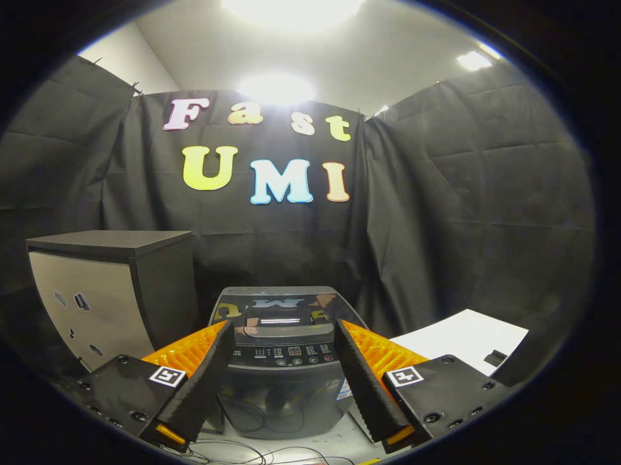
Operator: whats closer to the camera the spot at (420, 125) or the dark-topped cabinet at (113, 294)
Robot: the dark-topped cabinet at (113, 294)
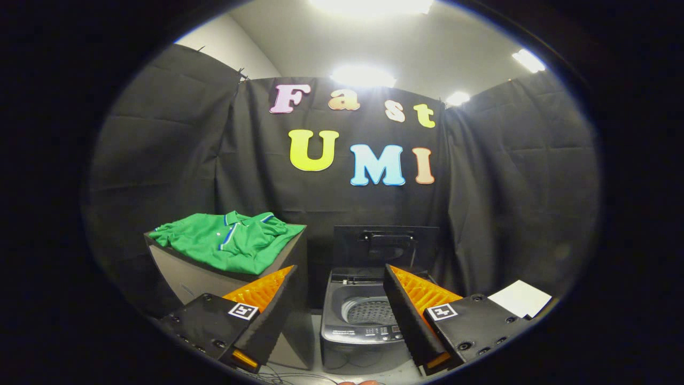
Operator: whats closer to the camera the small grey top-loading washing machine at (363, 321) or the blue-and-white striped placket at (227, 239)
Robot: the blue-and-white striped placket
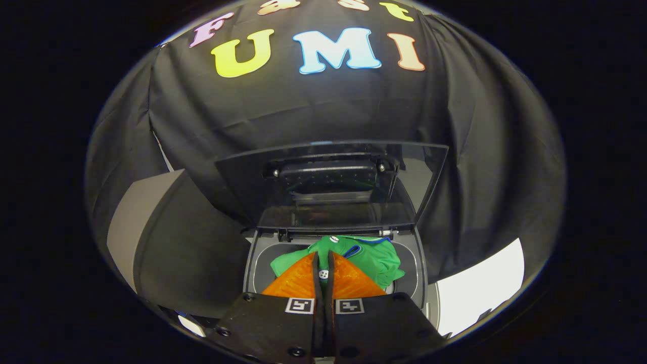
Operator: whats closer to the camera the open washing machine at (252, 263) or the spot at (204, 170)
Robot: the open washing machine at (252, 263)
